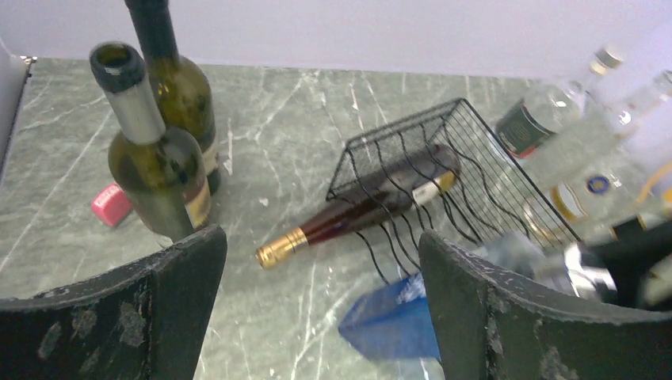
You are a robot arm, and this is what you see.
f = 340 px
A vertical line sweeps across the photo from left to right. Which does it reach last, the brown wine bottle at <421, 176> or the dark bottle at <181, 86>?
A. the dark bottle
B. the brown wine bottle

B.

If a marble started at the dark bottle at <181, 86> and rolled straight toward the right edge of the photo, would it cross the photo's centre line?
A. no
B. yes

B.

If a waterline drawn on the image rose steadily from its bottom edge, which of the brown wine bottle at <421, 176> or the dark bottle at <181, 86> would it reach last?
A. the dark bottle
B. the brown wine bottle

A.

